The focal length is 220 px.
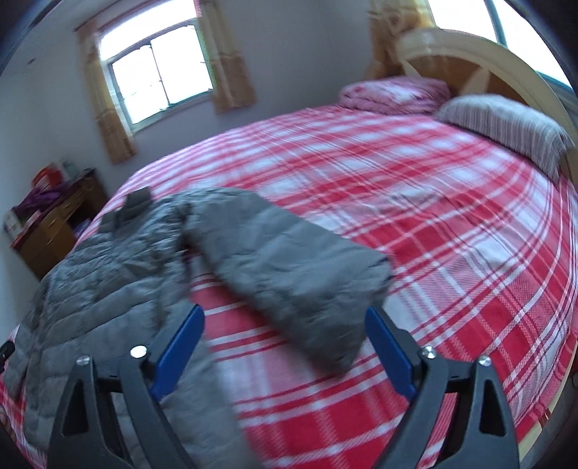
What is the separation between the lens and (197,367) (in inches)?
6.79

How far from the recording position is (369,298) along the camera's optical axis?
171 millimetres

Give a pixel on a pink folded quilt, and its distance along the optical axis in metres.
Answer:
[394, 94], 0.756 metres

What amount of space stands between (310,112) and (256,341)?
1.309m

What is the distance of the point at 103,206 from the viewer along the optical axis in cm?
181.3

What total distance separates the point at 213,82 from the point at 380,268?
2.240m

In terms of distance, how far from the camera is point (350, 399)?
0.141 m

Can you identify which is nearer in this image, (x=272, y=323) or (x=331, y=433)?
(x=331, y=433)

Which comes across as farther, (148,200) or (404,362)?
(148,200)

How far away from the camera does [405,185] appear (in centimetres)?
33.6

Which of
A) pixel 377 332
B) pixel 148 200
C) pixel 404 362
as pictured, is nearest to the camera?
pixel 404 362

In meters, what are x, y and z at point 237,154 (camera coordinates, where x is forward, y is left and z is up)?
(0.722, 0.158, 0.325)

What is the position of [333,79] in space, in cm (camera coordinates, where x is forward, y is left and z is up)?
(180.9, -53.7, 177.2)

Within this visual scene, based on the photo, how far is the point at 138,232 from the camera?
405 mm

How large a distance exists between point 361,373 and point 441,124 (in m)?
0.947

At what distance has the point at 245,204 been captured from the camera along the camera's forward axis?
35.7 cm

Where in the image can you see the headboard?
(488, 61)

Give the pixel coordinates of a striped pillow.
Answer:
[506,126]

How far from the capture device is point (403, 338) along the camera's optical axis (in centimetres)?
7.7

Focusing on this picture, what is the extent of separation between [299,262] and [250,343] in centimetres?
10.1
